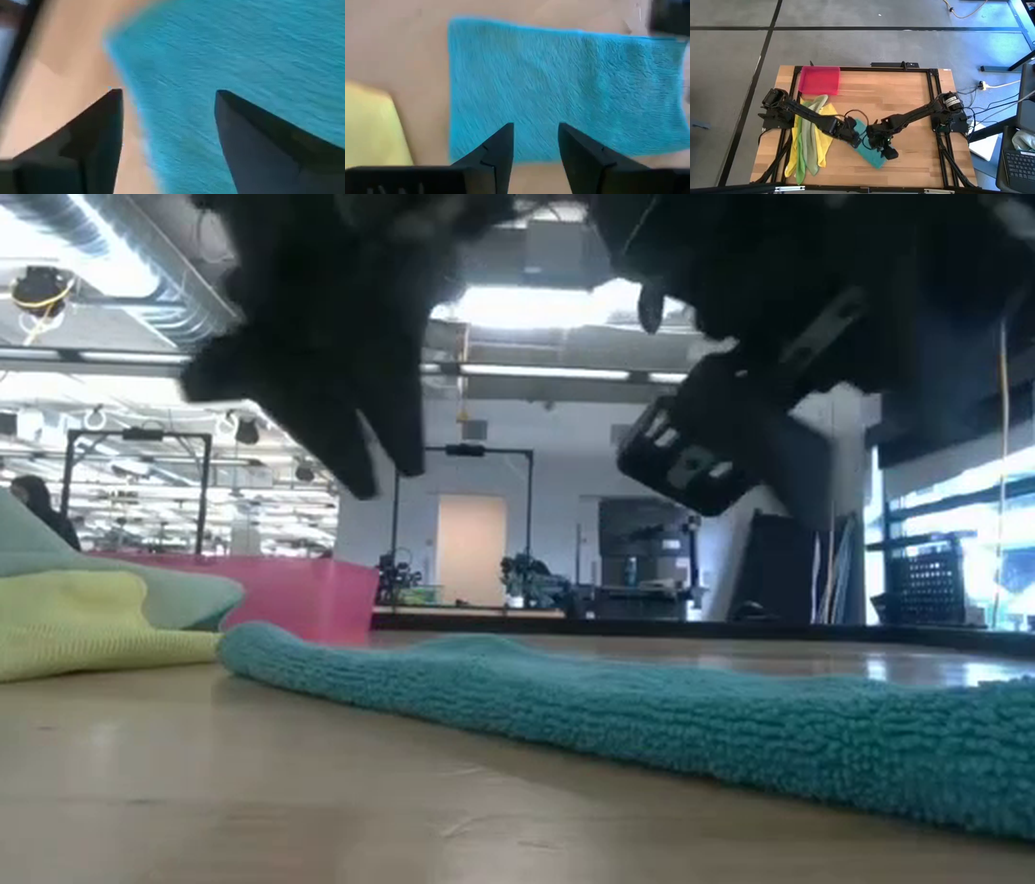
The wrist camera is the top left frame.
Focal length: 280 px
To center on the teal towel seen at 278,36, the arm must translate right.
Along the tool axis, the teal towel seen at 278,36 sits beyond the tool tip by 1.8 inches.
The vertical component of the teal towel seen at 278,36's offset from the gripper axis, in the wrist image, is 0.7 inches up.
